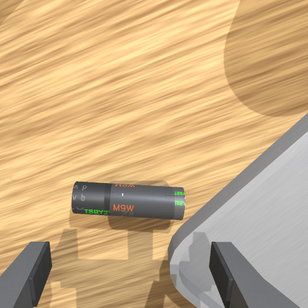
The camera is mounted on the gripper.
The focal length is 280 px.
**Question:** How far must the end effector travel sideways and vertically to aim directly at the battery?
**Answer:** 0.001 m left, 0.005 m up

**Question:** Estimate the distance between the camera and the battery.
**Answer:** 0.170 m

